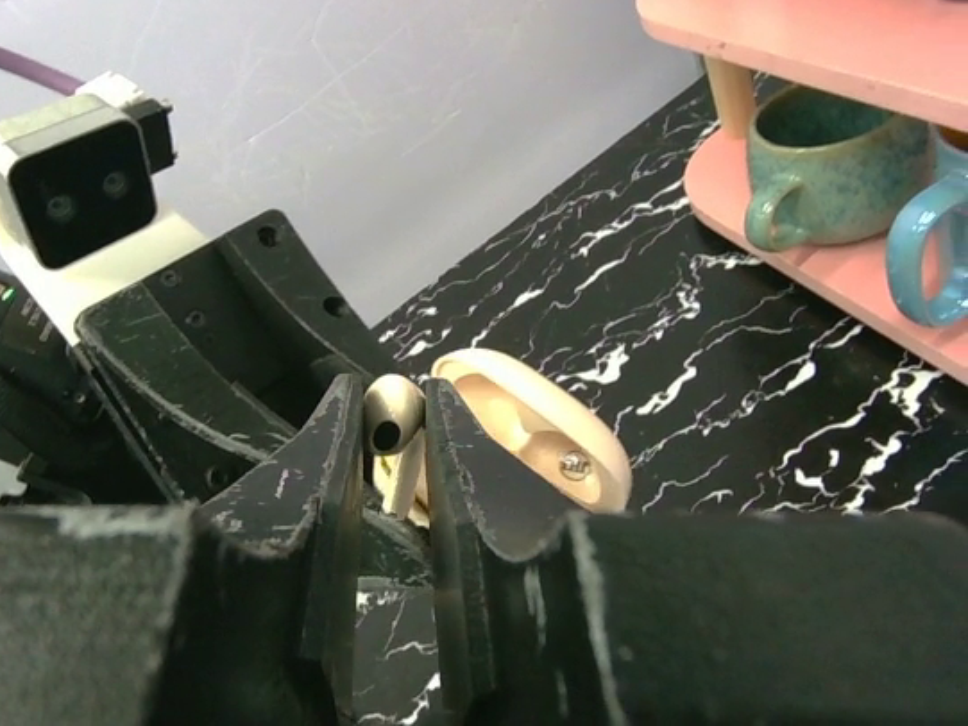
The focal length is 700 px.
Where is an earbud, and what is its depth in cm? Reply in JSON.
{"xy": [392, 399], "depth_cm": 14.3}
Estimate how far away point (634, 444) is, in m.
0.47
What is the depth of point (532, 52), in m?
0.72
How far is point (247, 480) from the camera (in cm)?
9.1
